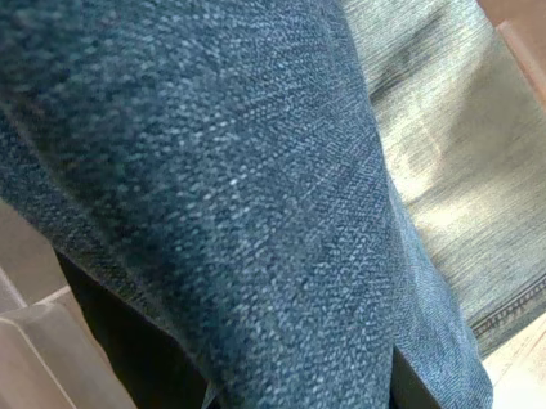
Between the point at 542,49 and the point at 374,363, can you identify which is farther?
the point at 542,49

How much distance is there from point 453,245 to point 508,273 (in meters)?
0.04

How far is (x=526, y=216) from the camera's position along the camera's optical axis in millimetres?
227

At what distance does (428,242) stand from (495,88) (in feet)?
0.33

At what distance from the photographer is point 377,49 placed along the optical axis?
0.724 ft

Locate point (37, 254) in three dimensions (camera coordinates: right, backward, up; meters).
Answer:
(-0.136, -0.263, -0.029)

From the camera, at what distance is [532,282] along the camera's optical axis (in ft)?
0.75

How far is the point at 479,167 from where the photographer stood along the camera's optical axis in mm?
224

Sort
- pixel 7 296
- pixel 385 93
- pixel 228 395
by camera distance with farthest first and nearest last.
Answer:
pixel 7 296 → pixel 385 93 → pixel 228 395

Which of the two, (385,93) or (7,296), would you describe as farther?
(7,296)

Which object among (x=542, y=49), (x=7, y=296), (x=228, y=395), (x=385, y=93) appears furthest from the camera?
(x=542, y=49)

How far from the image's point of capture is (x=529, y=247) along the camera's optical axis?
0.23 meters

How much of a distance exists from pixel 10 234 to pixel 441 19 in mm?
276

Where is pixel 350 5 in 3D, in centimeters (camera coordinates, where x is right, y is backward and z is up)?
(4.1, -21.7, 10.5)

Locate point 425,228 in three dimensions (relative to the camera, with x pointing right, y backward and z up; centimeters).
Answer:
(8.4, -22.1, -1.3)

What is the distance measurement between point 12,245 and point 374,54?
0.23 meters

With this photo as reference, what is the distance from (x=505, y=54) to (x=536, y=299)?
5.85 inches

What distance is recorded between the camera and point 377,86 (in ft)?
0.73

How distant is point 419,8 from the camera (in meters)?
0.22

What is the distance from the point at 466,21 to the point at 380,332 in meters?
0.22

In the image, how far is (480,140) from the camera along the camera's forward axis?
0.23 m

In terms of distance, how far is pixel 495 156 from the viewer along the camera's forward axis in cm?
22.5
